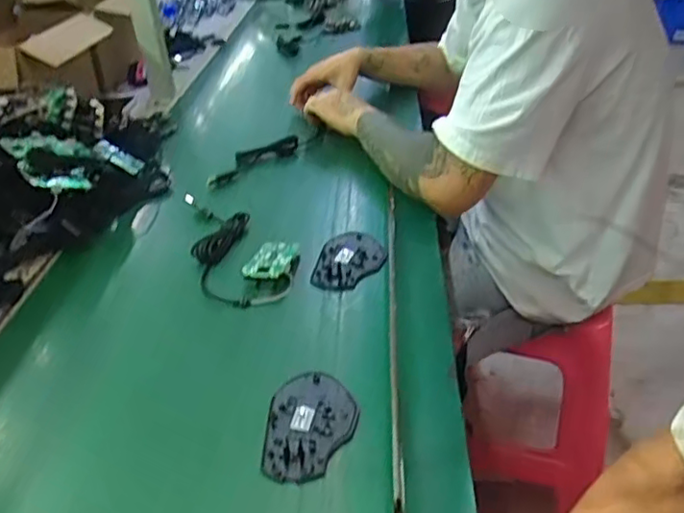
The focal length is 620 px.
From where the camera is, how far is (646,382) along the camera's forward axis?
1657mm

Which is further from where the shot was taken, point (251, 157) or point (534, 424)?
point (534, 424)

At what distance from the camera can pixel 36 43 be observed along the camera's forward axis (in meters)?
1.30

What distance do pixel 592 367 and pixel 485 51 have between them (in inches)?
23.42

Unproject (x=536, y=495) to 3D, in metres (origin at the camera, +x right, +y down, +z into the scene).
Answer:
(0.371, 0.455, 1.170)

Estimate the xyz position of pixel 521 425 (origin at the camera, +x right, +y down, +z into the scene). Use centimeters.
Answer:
(44.7, 42.0, 153.2)

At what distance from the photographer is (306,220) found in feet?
2.97

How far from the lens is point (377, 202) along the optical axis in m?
0.86

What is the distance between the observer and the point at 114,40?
1451 mm

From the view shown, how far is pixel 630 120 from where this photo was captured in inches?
33.04

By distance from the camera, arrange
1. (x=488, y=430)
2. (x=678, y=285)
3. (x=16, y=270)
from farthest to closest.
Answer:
(x=678, y=285)
(x=488, y=430)
(x=16, y=270)

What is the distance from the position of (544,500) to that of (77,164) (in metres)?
0.99

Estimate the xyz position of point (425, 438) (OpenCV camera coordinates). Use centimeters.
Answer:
(6.7, 14.7, 49.8)

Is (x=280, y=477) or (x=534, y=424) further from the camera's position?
(x=534, y=424)

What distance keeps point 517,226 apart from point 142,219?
0.57 m

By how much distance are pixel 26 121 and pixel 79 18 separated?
0.47 m

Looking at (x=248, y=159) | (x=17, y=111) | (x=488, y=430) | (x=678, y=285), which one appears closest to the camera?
(x=17, y=111)

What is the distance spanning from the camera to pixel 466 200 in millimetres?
785

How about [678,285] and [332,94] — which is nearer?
[332,94]

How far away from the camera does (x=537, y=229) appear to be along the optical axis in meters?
0.99

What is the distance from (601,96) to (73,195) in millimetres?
686

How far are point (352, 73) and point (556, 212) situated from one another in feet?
1.60

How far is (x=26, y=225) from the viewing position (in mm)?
777
